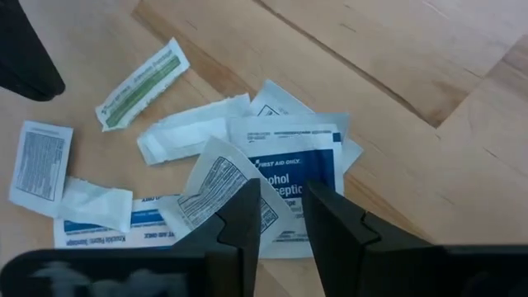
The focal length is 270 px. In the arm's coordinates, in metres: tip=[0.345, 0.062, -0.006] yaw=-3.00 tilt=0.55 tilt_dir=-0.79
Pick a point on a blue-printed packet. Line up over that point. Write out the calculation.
Blue-printed packet: pixel (297, 157)
Spot straight below the gripper: (289, 192)
Offset right in the image ≈ 0.003 m
Offset up in the image ≈ 0.015 m
Image right, in the arm's axes = (cos(yaw), sin(yaw)) = (cos(-3.00), sin(-3.00)) = (-0.990, -0.141)
Image up, in the arm's axes = (-sin(yaw), cos(yaw)) = (0.141, -0.990)
Move = offset right * image right + offset up * image up = 0.003 * (-0.990, -0.141) + 0.015 * (0.141, -0.990) = (-0.001, -0.015) m
Goal = tip + move = (0.345, 0.062) + (-0.001, -0.015) = (0.344, 0.047) m
Distance to move = sqrt((-0.001)^2 + (-0.015)^2) = 0.015 m
Lined up before the move (within 0.02 m)? 0.015 < 0.02, so yes
